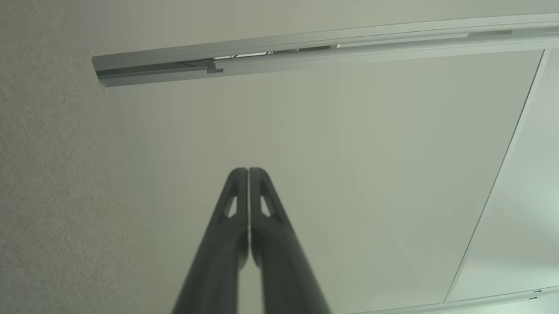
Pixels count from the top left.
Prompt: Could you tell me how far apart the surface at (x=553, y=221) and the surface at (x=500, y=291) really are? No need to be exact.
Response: 35 cm.

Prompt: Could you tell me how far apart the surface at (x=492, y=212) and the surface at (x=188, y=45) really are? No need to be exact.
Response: 106 cm.

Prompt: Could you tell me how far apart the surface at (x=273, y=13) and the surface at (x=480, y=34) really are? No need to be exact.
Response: 48 cm.

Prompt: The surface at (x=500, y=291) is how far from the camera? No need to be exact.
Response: 127 cm.

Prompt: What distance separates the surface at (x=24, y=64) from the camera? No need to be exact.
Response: 19 cm.

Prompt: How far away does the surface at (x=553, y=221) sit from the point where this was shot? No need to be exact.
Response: 112 cm.

